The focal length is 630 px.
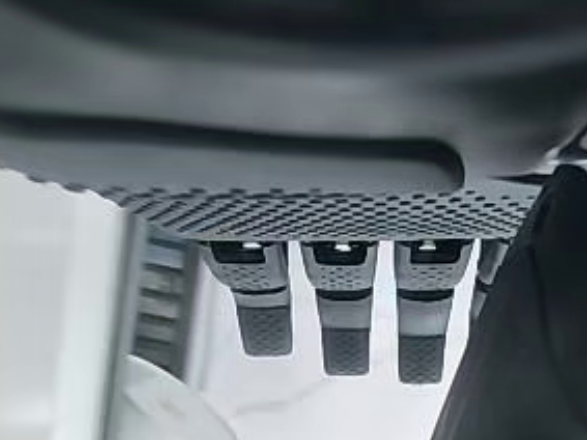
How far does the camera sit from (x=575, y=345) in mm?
58

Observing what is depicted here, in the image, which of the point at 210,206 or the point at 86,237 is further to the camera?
the point at 86,237

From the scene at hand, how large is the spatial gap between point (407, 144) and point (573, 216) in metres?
0.019

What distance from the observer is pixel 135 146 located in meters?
0.071

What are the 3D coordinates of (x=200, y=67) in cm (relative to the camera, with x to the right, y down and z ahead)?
(-0.8, -1.3, 6.3)

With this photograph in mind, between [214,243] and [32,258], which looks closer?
[214,243]

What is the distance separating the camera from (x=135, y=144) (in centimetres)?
7.1

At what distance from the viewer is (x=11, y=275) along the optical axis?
0.350 metres

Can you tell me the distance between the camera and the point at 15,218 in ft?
1.137

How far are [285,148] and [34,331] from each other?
0.319 m

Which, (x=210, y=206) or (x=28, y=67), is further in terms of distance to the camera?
(x=210, y=206)

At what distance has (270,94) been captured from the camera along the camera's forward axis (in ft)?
0.211

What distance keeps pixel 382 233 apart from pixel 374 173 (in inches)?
1.02

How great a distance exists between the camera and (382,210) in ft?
0.288

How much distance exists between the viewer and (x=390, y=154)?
0.069 m

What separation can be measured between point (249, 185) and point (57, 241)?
0.289 m

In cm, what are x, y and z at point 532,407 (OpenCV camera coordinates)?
(2.5, 1.9, 6.1)

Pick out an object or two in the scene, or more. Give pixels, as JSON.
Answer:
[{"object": "white plate", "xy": [175, 432]}]
